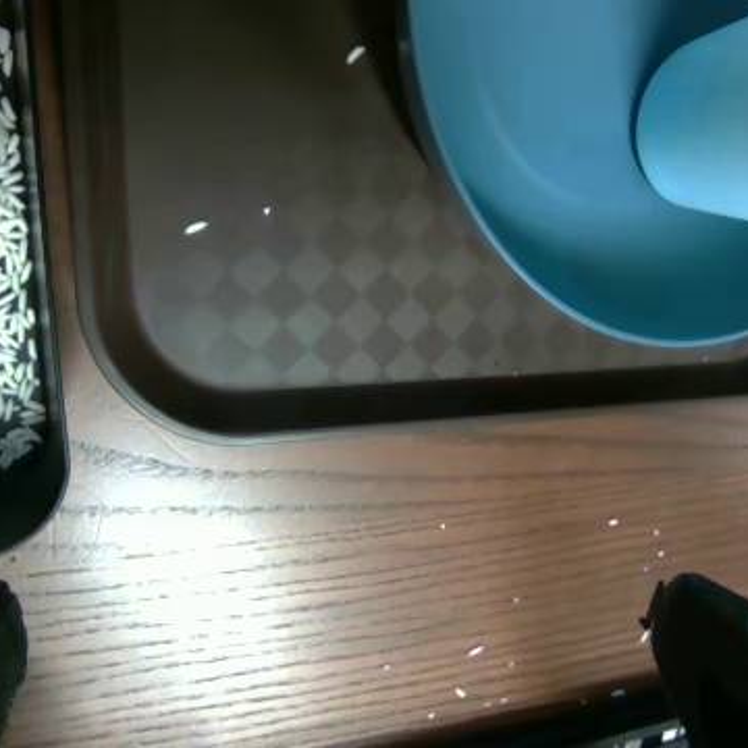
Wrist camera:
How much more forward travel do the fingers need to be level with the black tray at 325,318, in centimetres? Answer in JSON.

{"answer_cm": 13.8}

